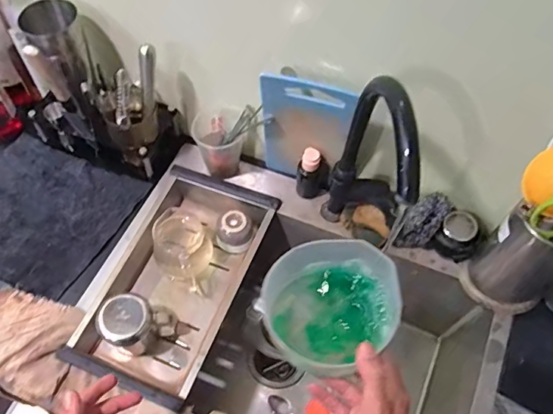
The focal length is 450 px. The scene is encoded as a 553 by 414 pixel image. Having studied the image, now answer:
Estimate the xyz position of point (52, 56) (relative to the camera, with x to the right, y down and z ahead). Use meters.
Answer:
(-0.337, -0.223, 0.684)

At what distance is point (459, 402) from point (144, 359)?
1.552 ft

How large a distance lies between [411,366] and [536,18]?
60.4 centimetres

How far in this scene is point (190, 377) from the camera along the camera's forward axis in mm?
603

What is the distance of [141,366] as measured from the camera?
2.158 ft

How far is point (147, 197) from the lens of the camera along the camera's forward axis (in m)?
0.78

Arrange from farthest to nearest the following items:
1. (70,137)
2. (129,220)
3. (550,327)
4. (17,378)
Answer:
(70,137) > (129,220) > (550,327) > (17,378)

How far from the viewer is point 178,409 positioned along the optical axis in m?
0.58

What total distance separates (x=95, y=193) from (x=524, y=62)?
73.9 centimetres

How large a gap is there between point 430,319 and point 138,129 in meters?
0.62

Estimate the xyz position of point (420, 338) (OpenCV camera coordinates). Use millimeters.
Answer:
(266, 249, 850)

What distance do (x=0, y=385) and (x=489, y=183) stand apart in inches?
32.67

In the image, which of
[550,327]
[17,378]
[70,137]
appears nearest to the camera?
[17,378]

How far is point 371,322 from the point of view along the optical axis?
51.7cm

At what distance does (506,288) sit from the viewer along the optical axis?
2.207 ft

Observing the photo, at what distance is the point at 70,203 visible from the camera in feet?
2.53

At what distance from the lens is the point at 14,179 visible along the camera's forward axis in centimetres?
79.6

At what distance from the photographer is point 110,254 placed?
72.4 cm

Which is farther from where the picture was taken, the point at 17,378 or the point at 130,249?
the point at 130,249

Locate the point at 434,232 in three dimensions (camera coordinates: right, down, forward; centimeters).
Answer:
(23.5, 4.2, 70.8)

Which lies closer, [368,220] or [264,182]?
[368,220]

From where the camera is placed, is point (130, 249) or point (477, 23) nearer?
point (130, 249)

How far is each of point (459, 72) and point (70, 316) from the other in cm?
75.6
